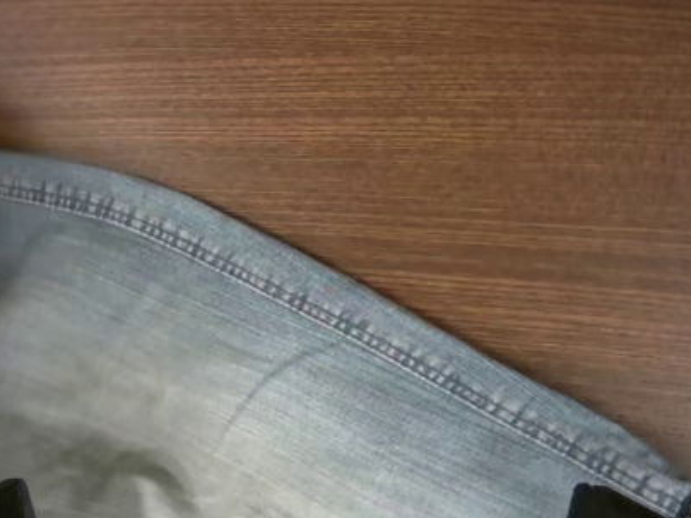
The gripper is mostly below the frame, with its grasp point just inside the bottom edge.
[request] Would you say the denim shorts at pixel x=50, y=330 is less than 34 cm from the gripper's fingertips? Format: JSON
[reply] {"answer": true}
